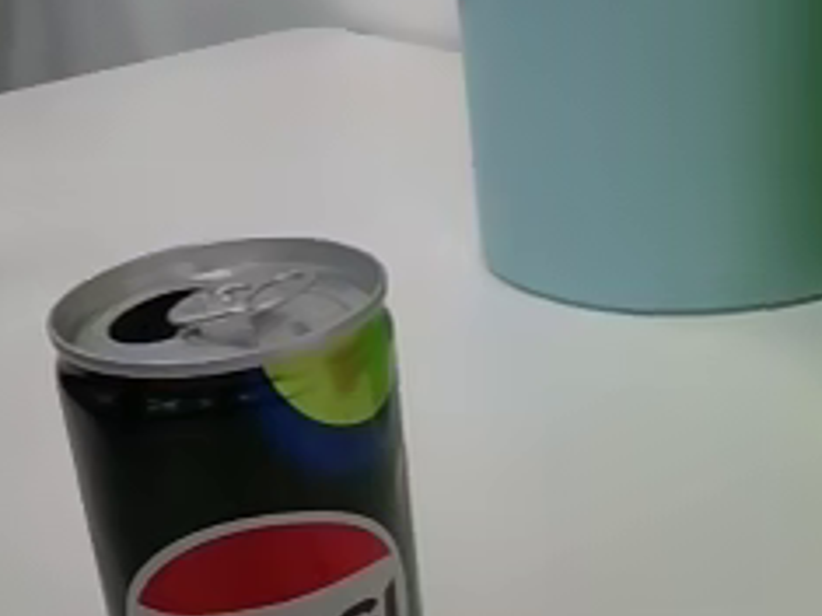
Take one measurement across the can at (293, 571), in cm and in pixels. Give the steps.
Physical size ≈ 4.7 cm
Edges: (107, 601), (411, 553)
Apparent size = √((411 − 107)² + (601 − 553)²) = 308 px
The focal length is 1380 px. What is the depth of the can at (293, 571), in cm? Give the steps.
Depth = focal length × physical size / apparent size = 1380 × 4.7 / 308 = 21.1 cm
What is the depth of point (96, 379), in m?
0.195
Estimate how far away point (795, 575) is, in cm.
29.7
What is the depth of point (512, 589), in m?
0.308
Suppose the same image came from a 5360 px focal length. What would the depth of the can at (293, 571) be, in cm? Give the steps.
Depth = focal length × physical size / apparent size = 5360 × 4.7 / 308 = 81.8 cm
